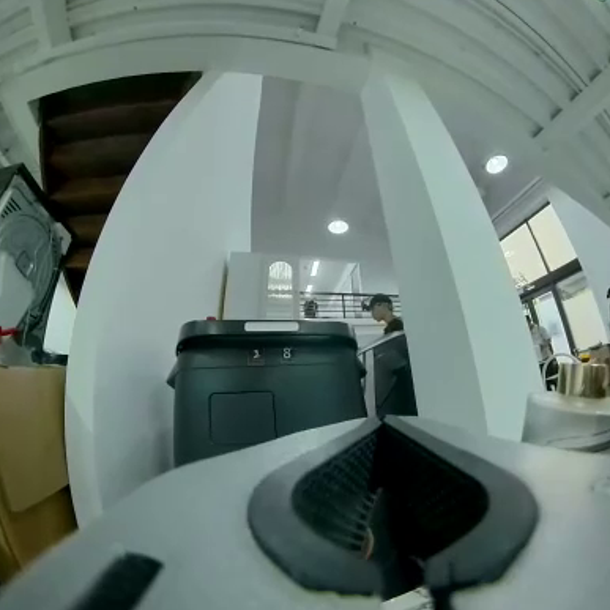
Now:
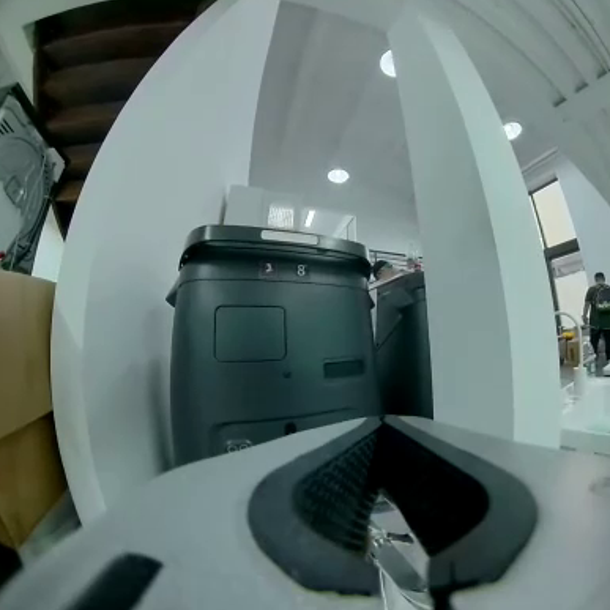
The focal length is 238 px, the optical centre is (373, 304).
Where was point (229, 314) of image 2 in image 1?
[222, 400]
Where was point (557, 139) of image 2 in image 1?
[540, 169]
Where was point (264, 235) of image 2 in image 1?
[247, 327]
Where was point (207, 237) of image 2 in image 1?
[197, 331]
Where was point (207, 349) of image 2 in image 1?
[204, 432]
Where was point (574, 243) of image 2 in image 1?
[576, 263]
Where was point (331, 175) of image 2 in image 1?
[331, 227]
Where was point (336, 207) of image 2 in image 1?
[339, 256]
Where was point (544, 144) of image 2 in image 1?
[529, 175]
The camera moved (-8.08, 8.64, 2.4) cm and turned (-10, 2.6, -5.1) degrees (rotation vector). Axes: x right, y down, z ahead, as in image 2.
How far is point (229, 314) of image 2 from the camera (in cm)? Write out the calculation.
Same point in image 1: (222, 400)
Lens distortion: too large to triangulate
Estimated depth ≈ 47.5 cm
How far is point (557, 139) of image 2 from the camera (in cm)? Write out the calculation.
Same point in image 1: (540, 169)
Lens distortion: too large to triangulate
Estimated depth ≈ 153.9 cm
